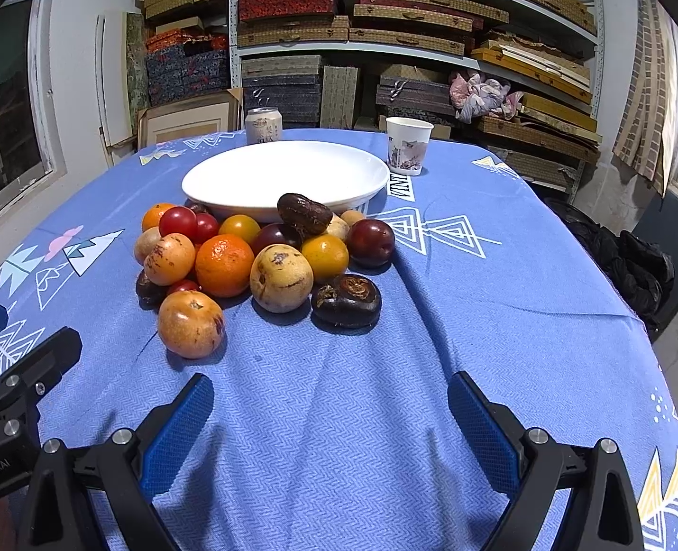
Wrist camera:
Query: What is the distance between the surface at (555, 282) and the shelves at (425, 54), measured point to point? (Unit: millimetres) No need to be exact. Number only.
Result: 1292
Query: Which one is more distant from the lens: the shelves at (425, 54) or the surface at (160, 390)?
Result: shelves at (425, 54)
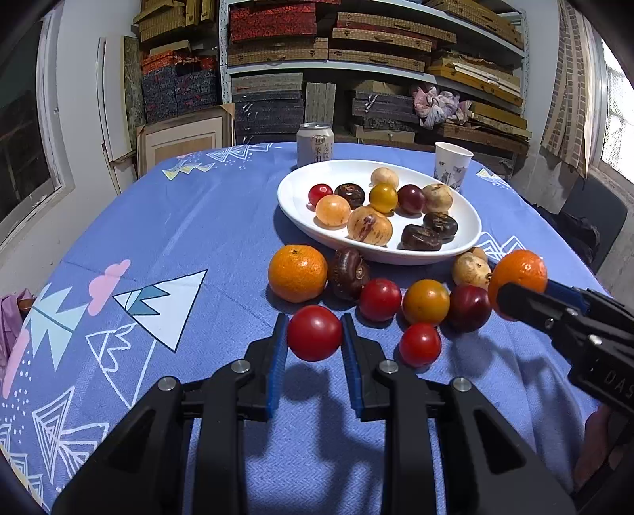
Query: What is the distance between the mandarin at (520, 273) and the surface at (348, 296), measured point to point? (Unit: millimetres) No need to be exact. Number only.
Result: 123
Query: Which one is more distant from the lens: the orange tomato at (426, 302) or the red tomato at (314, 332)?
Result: orange tomato
